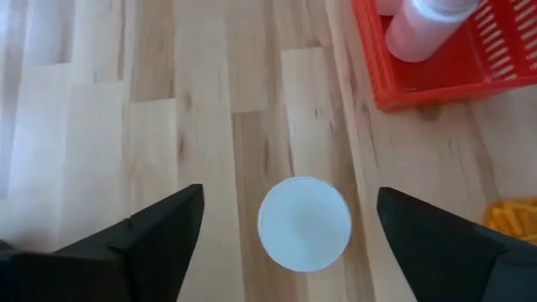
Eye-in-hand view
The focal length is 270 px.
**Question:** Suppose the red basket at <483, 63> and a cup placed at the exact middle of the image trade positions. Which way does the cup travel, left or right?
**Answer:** right

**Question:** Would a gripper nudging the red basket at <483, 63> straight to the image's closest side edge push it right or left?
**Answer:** right

